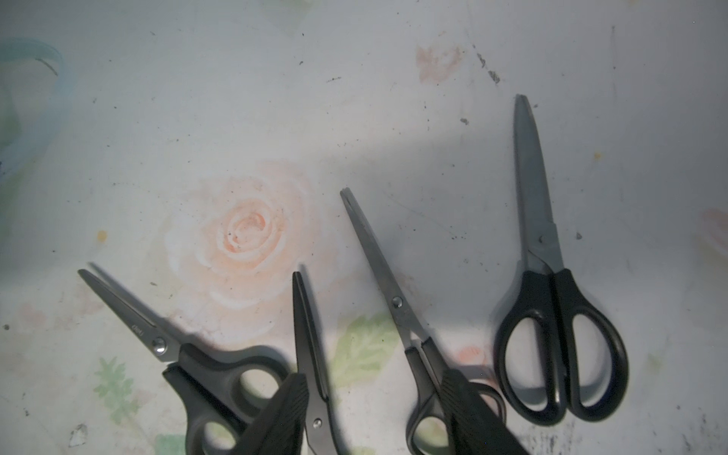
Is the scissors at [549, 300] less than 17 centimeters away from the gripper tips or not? Yes.
